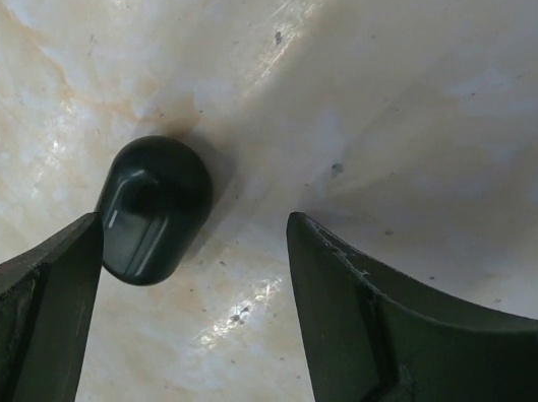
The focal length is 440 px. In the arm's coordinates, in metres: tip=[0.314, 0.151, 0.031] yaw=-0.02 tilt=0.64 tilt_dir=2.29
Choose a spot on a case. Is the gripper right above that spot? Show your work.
Case: at (155, 209)
Where the gripper would land: (198, 218)
Error right in the image ≈ -0.012 m
Error up in the image ≈ 0.005 m
Image right, in the arm's axes = (cos(yaw), sin(yaw)) = (cos(-0.02), sin(-0.02)) = (1.000, -0.020)
Image up, in the arm's axes = (-sin(yaw), cos(yaw)) = (0.020, 1.000)
Move = error right × image right + error up × image up = -0.012 × (1.000, -0.020) + 0.005 × (0.020, 1.000) = (-0.012, 0.005) m
Goal = tip + move = (0.314, 0.151) + (-0.012, 0.005) = (0.302, 0.156) m
Length of the move = √((-0.012)² + 0.005²) = 0.013 m
Lined up (within 0.02 m)? 0.013 < 0.02, so yes
